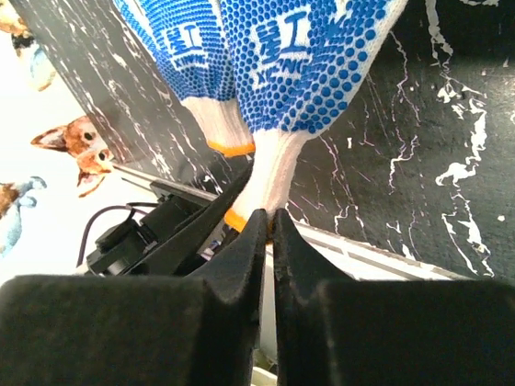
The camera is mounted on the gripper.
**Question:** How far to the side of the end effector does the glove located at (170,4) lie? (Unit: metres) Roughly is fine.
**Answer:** left: 0.07 m

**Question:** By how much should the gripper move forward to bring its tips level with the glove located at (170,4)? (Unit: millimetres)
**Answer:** approximately 168 mm

